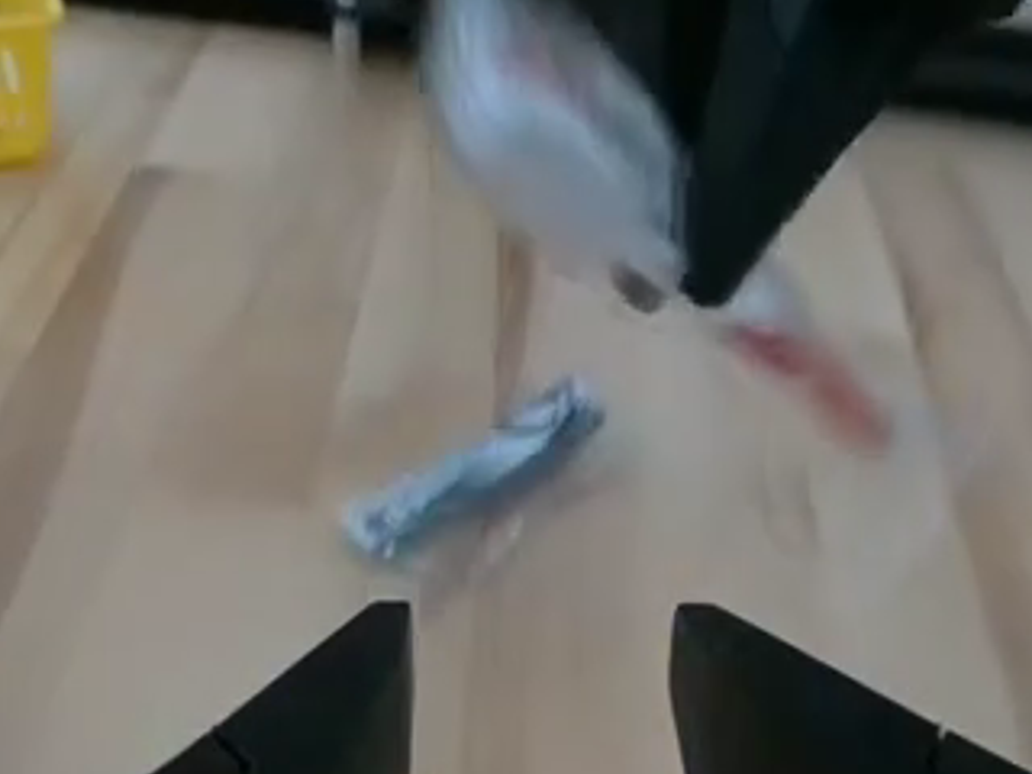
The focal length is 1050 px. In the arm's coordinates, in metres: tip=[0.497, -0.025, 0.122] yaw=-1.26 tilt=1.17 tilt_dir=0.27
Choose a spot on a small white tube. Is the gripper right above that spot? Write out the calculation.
Small white tube: pixel (475, 485)
Where the gripper would land: below the image
Error right in the image: about 0.004 m
Error up in the image: about 0.134 m
Image right, in the arm's axes = (cos(yaw), sin(yaw)) = (cos(-1.26), sin(-1.26)) = (0.306, -0.952)
Image up, in the arm's axes = (-sin(yaw), cos(yaw)) = (0.952, 0.306)
Move = error right * image right + error up * image up = 0.004 * (0.306, -0.952) + 0.134 * (0.952, 0.306) = (0.129, 0.037) m
New position = tip + move = (0.497, -0.025) + (0.129, 0.037) = (0.626, 0.012) m
Distance to move = sqrt(0.129^2 + 0.037^2) = 0.134 m
Lined up (within 0.02 m)? 0.134 >= 0.02, so no
